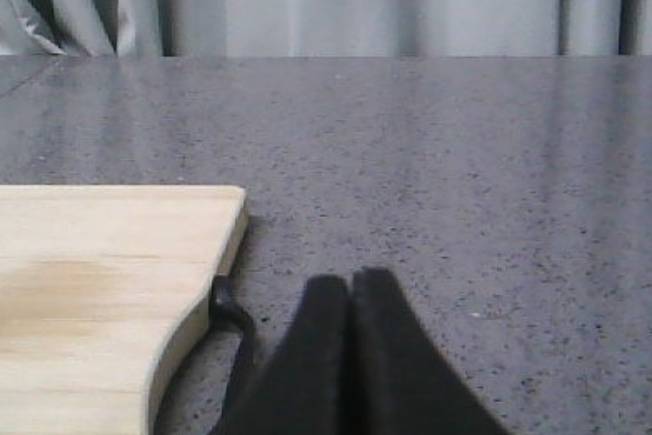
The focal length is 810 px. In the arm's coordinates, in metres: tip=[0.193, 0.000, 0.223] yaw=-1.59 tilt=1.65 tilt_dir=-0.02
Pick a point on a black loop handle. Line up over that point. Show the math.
Black loop handle: at (224, 369)
Spot straight below the gripper: below the picture
Error right in the picture ≈ -0.050 m
Error up in the picture ≈ 0.148 m
Picture right, in the arm's axes = (cos(yaw), sin(yaw)) = (cos(-1.59), sin(-1.59)) = (-0.019, -1.000)
Picture up, in the arm's axes = (-sin(yaw), cos(yaw)) = (1.000, -0.019)
Move = error right × picture right + error up × picture up = -0.050 × (-0.019, -1.000) + 0.148 × (1.000, -0.019) = (0.149, 0.047) m
Target = tip + move = (0.193, 0.000) + (0.149, 0.047) = (0.342, 0.047) m
Distance to move = √(0.149² + 0.047²) = 0.156 m
Already lined up (within 0.02 m)? 0.156 ≥ 0.02, so no
